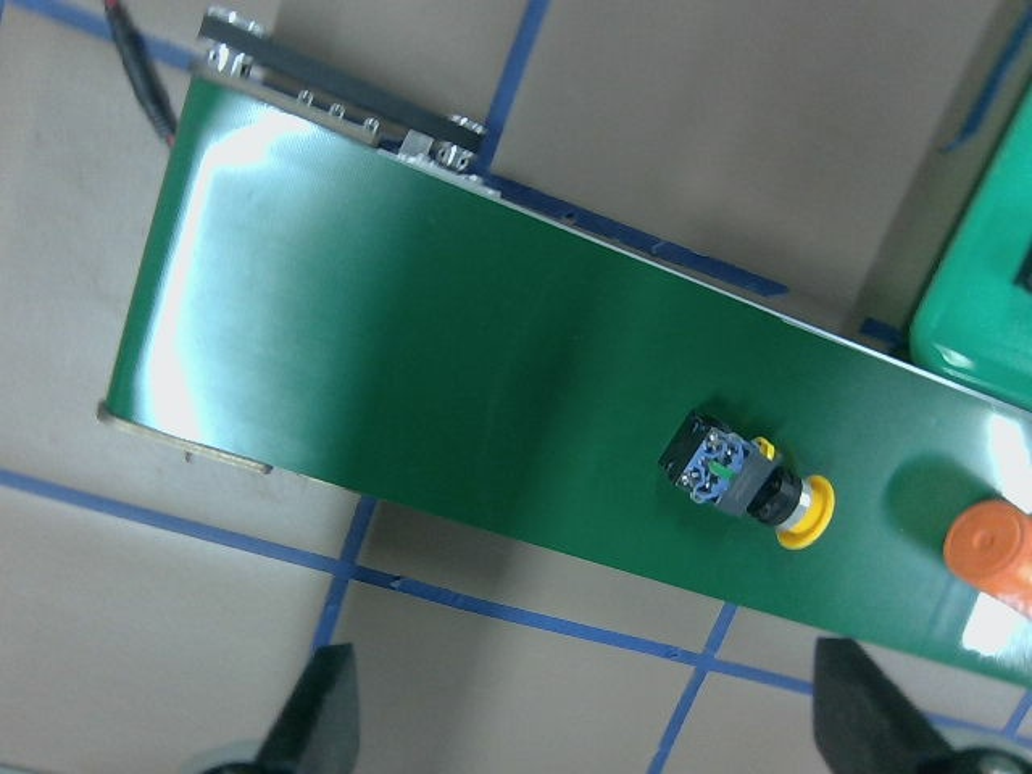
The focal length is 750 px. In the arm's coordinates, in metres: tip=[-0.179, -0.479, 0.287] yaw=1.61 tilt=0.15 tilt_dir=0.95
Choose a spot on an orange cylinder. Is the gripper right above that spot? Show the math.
Orange cylinder: at (987, 549)
Going straight down, the gripper lands at: (498, 425)
Error right in the picture: about 0.259 m
Error up in the picture: about -0.081 m
Picture right, in the arm's axes = (cos(yaw), sin(yaw)) = (cos(1.61), sin(1.61)) = (-0.039, 0.999)
Picture up, in the arm's axes = (-sin(yaw), cos(yaw)) = (-0.999, -0.039)
Move = error right * picture right + error up * picture up = 0.259 * (-0.039, 0.999) + (-0.081) * (-0.999, -0.039) = (0.071, 0.262) m
Goal = tip + move = (-0.179, -0.479) + (0.071, 0.262) = (-0.108, -0.217) m
Distance to move = sqrt(0.071^2 + 0.262^2) = 0.271 m
Lined up (within 0.02 m)? 0.271 >= 0.02, so no
